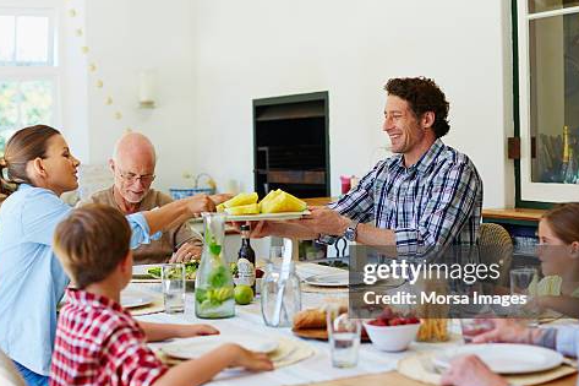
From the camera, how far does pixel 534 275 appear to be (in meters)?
2.29

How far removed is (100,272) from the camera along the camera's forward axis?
6.37ft

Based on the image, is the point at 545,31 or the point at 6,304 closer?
the point at 6,304

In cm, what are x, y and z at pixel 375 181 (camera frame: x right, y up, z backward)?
(33, 4, -364)

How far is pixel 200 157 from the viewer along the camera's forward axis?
787cm

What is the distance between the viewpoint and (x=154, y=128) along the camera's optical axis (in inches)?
305

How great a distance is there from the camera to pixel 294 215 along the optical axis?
115 inches

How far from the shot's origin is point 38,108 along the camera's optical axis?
25.2 ft

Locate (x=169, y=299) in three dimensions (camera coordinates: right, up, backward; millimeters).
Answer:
(-329, -292, -2593)

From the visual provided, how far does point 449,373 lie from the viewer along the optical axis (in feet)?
5.70

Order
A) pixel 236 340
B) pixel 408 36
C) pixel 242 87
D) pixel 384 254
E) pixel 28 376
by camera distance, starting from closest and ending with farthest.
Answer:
pixel 236 340 < pixel 28 376 < pixel 384 254 < pixel 408 36 < pixel 242 87

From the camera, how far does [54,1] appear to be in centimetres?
756

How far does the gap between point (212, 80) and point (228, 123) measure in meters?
0.44

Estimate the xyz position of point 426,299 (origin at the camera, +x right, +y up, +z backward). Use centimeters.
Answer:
(31, -24, -217)

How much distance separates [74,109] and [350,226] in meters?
4.79

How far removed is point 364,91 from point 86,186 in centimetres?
256

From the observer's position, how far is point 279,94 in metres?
6.58

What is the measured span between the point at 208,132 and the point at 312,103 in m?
1.70

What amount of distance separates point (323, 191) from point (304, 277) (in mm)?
3024

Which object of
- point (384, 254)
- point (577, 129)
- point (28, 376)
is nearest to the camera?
point (28, 376)

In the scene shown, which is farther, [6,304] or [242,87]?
[242,87]

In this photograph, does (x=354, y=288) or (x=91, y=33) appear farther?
(x=91, y=33)

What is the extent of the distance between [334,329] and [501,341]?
1.34 ft
